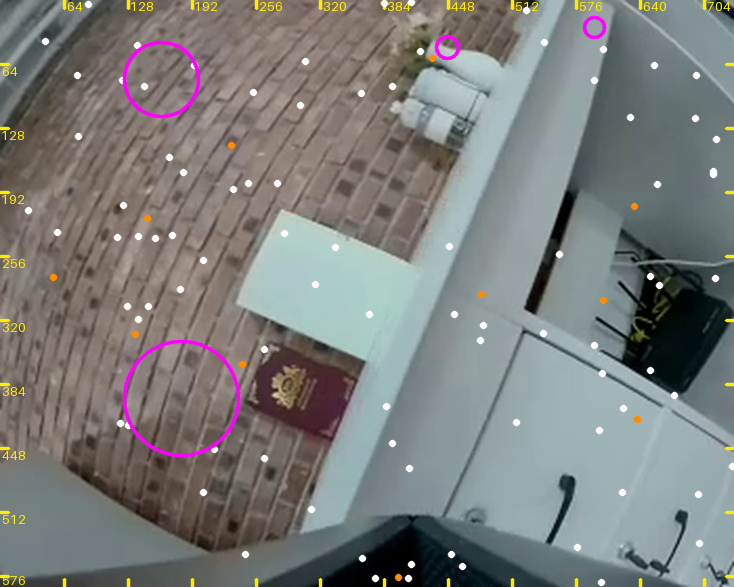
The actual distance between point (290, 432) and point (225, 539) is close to 365 mm.
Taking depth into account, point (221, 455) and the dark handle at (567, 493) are 778 mm apart.
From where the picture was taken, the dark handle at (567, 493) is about 189 mm away.
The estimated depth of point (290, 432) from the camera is 714 mm.
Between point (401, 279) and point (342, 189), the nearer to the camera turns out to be point (401, 279).
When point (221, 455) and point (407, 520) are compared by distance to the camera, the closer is point (407, 520).
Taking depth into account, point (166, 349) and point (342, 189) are 599 mm apart.
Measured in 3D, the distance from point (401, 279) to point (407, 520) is 631 mm.
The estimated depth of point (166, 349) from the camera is 749 mm.
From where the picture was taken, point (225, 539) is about 656 mm away.
